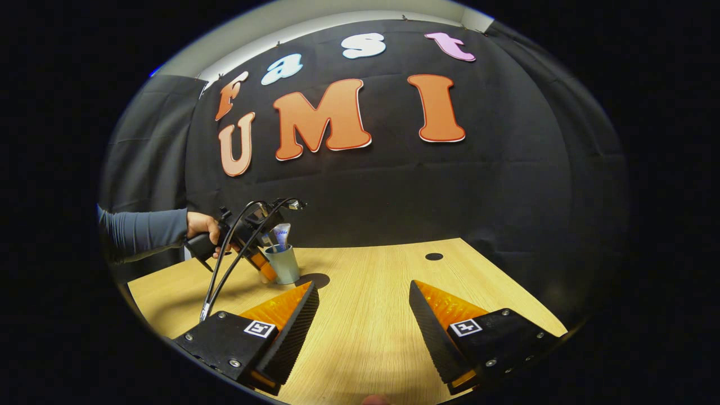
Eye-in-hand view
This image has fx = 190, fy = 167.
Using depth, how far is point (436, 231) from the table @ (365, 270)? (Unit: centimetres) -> It's about 28.9 centimetres.
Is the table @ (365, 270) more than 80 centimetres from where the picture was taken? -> No.
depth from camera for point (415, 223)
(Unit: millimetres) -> 571 millimetres, roughly.
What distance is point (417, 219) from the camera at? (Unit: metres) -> About 0.567 metres.
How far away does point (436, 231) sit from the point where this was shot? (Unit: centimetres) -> 56.8 centimetres from the camera.
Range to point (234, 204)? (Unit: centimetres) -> That's 69.8 centimetres.
